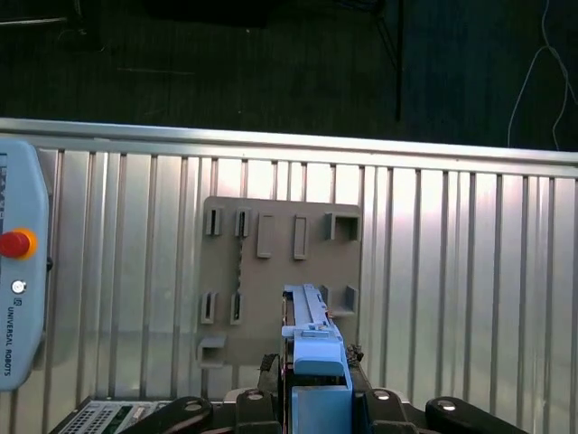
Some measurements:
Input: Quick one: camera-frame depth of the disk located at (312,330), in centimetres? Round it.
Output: 15
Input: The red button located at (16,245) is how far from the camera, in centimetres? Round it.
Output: 39
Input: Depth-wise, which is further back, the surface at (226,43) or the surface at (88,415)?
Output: surface at (226,43)
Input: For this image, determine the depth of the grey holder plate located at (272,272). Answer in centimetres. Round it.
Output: 47
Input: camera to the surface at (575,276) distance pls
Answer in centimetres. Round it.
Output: 51
